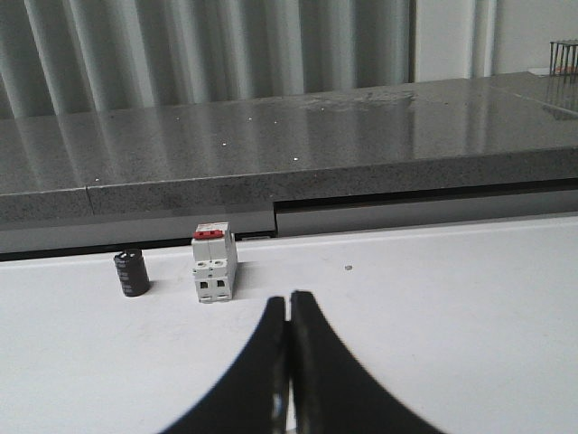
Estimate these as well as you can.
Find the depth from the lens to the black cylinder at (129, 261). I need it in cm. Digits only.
48.5
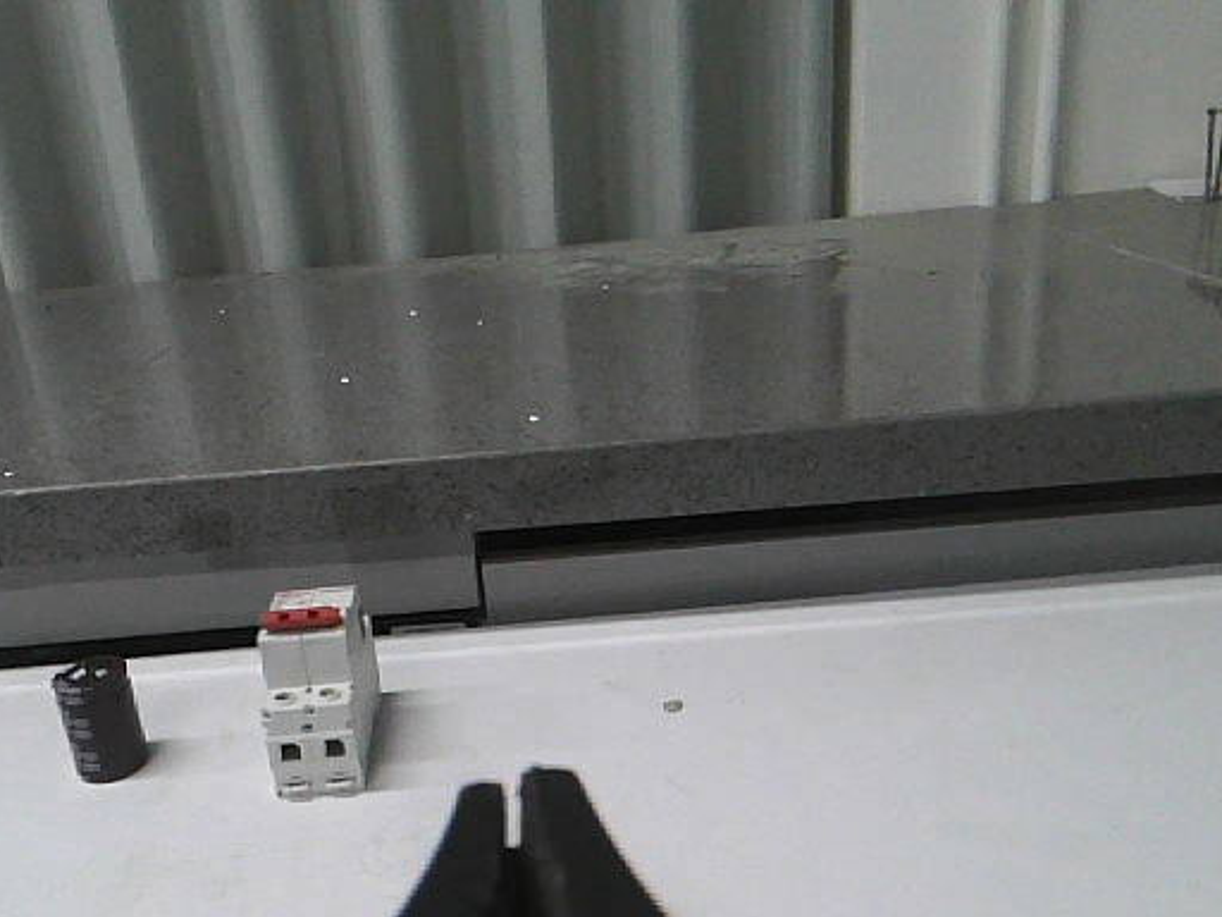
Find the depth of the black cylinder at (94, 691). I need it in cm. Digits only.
48.4
